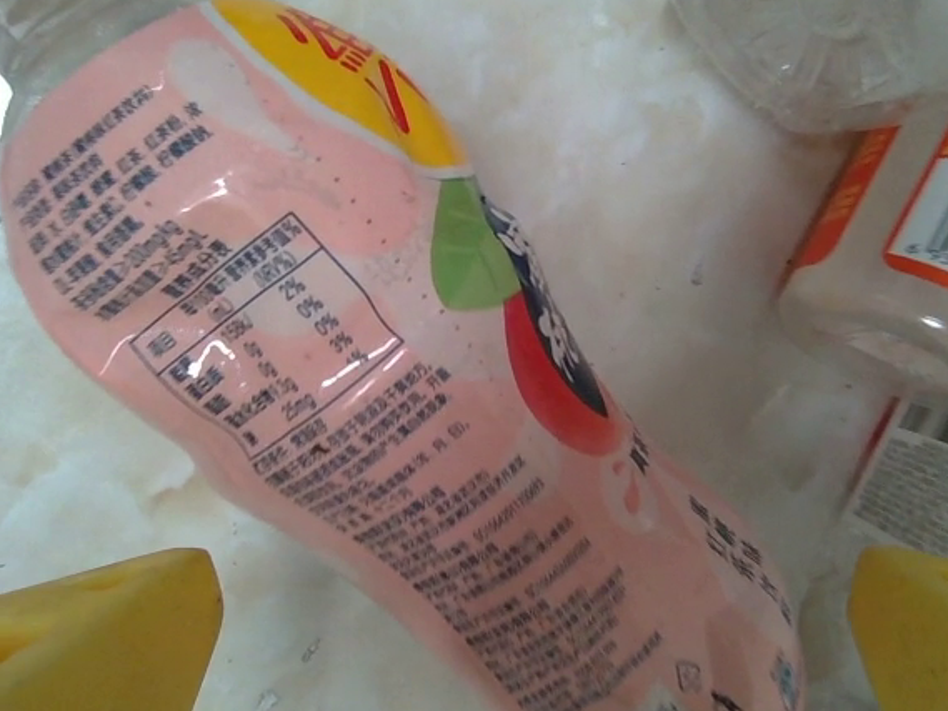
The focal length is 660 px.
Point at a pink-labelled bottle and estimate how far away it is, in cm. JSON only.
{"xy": [384, 363], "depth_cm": 8.7}
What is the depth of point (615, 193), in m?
0.16
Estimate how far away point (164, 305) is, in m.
0.08
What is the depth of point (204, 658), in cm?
9.0
